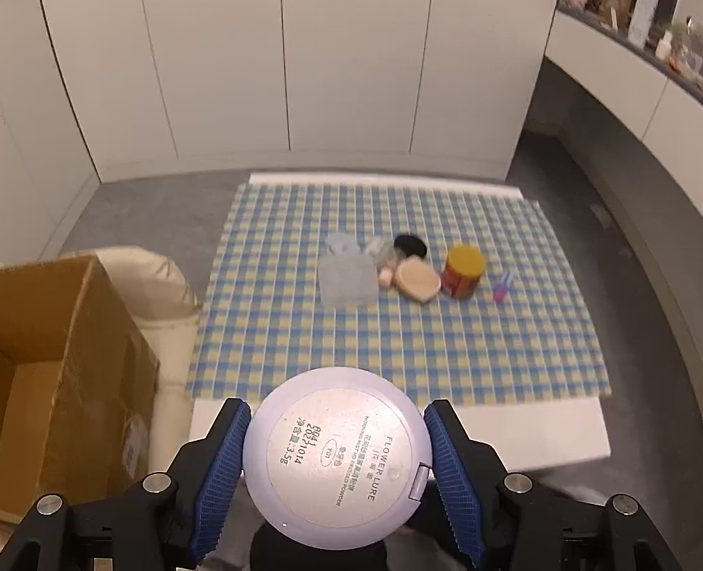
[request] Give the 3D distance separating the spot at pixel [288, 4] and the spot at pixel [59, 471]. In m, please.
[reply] About 1.293 m apart.
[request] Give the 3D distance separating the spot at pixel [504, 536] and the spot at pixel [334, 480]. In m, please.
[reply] About 0.049 m apart.
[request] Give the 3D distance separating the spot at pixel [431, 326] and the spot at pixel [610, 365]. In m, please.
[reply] About 0.884 m apart.
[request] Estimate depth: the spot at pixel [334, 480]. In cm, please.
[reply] 9.5 cm, roughly.
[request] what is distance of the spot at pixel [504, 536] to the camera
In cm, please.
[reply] The camera is 6.2 cm from the spot at pixel [504, 536].
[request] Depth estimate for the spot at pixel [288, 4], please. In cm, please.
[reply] Its depth is about 97.6 cm.
